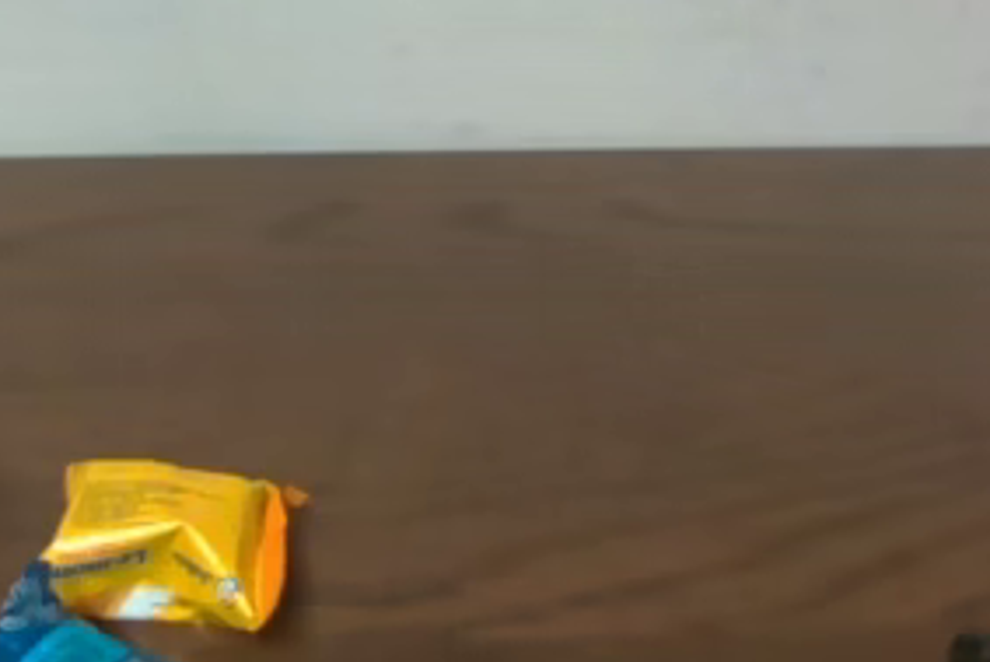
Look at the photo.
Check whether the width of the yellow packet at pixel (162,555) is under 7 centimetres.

yes

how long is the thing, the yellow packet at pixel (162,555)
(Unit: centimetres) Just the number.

6.2

